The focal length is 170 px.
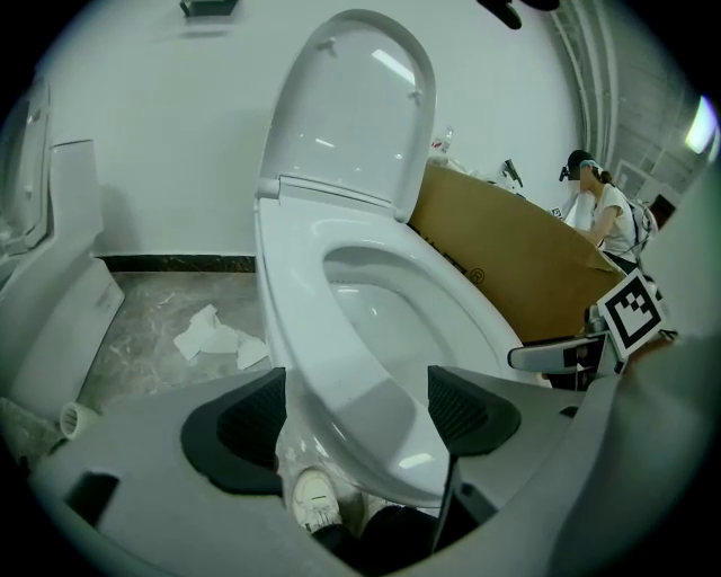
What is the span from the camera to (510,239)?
0.262 meters

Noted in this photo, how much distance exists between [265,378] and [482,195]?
47.1 cm

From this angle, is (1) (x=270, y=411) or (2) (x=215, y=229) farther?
(2) (x=215, y=229)

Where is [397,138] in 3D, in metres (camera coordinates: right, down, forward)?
(0.098, -0.381, 0.354)

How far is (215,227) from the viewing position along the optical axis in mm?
547

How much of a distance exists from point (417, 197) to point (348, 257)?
0.269m

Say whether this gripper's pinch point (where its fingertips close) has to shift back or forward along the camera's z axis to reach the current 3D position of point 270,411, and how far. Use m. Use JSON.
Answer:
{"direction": "back", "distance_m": 0.027}

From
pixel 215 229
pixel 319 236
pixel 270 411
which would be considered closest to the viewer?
pixel 270 411

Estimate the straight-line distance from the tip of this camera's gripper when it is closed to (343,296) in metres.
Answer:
0.308

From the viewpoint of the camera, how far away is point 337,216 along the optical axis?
31.9 centimetres

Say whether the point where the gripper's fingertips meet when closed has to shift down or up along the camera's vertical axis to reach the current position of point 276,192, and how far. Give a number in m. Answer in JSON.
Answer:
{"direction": "up", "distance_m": 0.228}

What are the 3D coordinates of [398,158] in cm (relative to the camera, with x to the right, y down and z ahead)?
(10.4, -33.9, 38.7)

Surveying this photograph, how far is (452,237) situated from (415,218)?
14.0 cm

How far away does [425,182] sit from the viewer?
0.433 meters

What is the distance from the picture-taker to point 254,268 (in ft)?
2.404

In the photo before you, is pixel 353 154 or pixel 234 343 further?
pixel 234 343

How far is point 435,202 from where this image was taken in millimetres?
410

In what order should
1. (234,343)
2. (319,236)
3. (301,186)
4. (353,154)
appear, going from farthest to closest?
(234,343) > (353,154) > (301,186) > (319,236)

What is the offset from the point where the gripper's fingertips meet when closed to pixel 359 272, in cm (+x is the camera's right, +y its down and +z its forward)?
(-0.7, -8.4, 28.3)

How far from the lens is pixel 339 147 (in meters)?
0.315

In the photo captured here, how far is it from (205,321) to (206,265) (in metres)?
0.301

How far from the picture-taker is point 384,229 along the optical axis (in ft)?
1.211

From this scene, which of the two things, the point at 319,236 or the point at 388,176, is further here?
the point at 388,176

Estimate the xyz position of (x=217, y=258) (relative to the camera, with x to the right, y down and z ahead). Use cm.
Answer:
(-63.0, -12.0, 62.9)

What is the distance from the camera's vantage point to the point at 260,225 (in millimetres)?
203

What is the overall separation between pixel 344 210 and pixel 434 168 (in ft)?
0.990

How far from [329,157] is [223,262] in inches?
26.18
